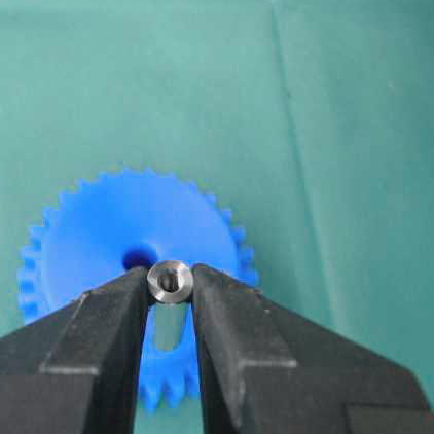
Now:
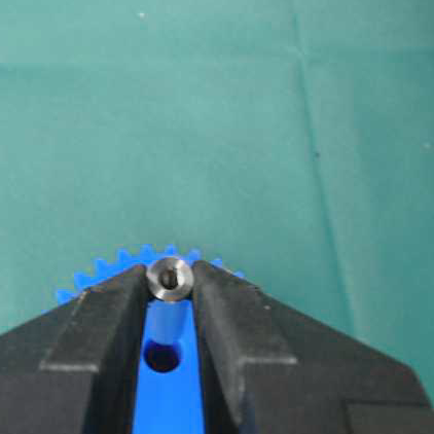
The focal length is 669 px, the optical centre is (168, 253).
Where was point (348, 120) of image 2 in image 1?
[319, 63]
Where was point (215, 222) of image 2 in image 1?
[192, 155]
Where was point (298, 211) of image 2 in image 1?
[270, 146]
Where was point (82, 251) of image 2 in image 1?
[67, 180]
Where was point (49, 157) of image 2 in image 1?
[36, 94]
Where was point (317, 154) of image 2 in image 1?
[289, 94]
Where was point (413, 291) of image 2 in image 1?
[376, 220]
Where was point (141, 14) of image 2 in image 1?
out of view
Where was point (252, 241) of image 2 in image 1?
[226, 173]
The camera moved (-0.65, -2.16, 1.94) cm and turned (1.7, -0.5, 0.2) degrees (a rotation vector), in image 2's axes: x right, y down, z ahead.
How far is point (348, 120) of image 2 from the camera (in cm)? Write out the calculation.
Same point in image 1: (319, 63)
Lens distortion: small
With the camera's turn undone = (319, 63) rotated by (-1.7, 0.5, -0.2) degrees = (323, 83)
Disparity in y = 83 - 120 = -37 px
Pixels from centre = 83 - 253 = -170 px
Depth = (focal length × move down - pixels from centre × move ahead) / disparity = (669 × (-2.16) - (-170) × 1.94) / (-37) = (-1445.04 - (-329.8)) / (-37) = -1115.24 / (-37) = 30.1 cm
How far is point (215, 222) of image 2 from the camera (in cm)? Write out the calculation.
Same point in image 1: (192, 155)
Lens distortion: small
With the camera's turn undone = (192, 155) rotated by (-1.7, 0.5, -0.2) degrees = (197, 175)
Disparity in y = 175 - 222 = -47 px
Pixels from centre = 175 - 253 = -78 px
Depth = (focal length × move down - pixels from centre × move ahead) / disparity = (669 × (-2.16) - (-78) × 1.94) / (-47) = (-1445.04 - (-151.32)) / (-47) = -1293.72 / (-47) = 27.5 cm
